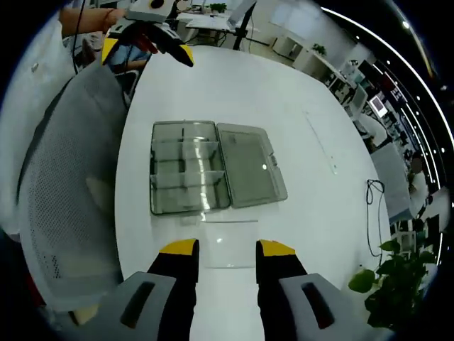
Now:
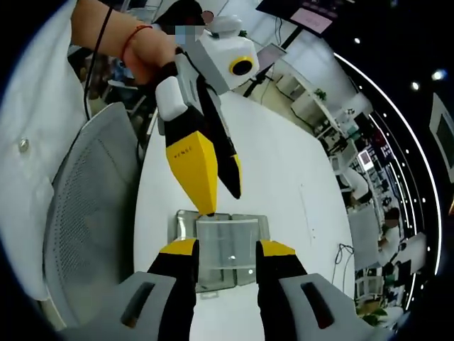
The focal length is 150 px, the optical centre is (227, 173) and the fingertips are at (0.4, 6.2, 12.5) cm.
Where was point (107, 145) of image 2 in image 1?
[92, 91]
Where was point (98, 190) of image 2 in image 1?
[84, 134]
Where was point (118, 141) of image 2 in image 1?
[103, 89]
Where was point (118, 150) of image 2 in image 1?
[103, 96]
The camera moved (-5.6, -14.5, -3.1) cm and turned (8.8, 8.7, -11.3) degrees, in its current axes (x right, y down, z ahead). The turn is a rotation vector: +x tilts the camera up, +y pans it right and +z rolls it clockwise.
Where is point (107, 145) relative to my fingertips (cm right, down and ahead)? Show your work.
Same point in image 1: (92, 91)
Lens distortion: too large to triangulate
Depth by eye ~ 19.3 cm
Right of the camera ~ -20.5 cm
Down from the camera ~ -4.7 cm
From the fingertips = (right, down, depth) - fingertips = (-20.5, -4.7, 19.3) - (0.4, 6.2, 12.5) = (-20.9, -10.9, 6.8) cm
Would the fingertips close on that exact spot? no
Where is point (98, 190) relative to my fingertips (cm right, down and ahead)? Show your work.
Same point in image 1: (84, 134)
Lens distortion: too large to triangulate
Depth by eye ~ 18.2 cm
Right of the camera ~ -21.6 cm
Down from the camera ~ 2.7 cm
From the fingertips = (right, down, depth) - fingertips = (-21.6, 2.7, 18.2) - (0.4, 6.2, 12.5) = (-22.0, -3.5, 5.7) cm
Would the fingertips close on that exact spot? no
